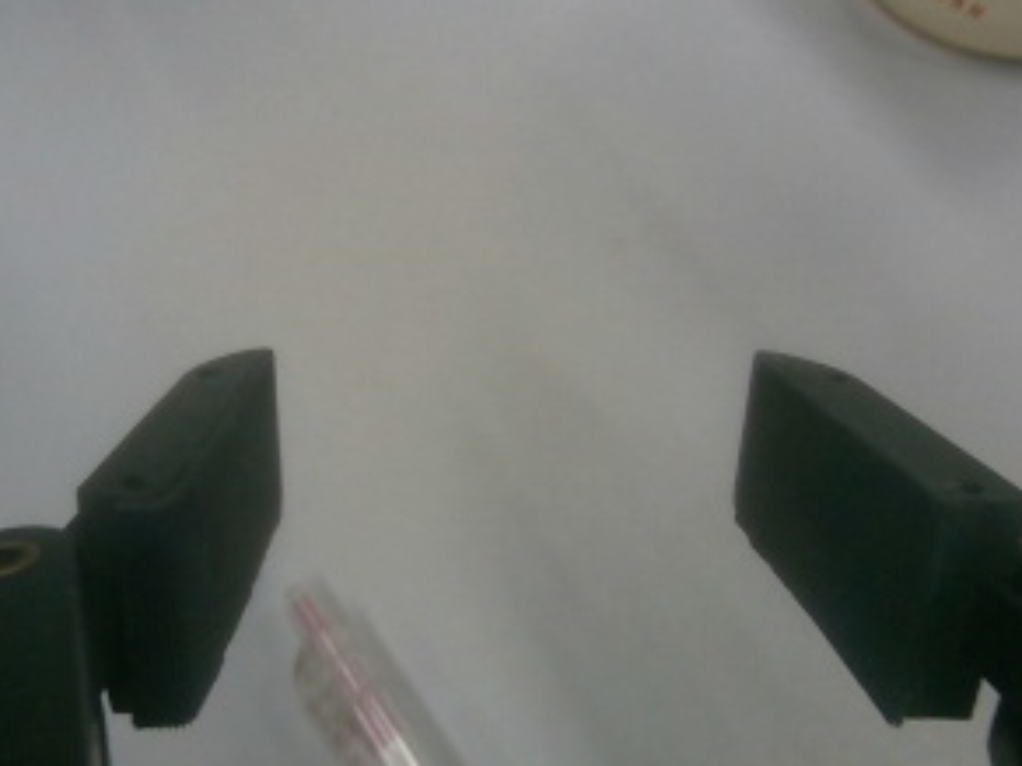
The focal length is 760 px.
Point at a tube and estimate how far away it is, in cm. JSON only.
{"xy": [355, 683], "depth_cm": 16.7}
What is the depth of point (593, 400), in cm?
18.7
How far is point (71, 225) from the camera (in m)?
0.219
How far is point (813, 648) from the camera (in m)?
0.162
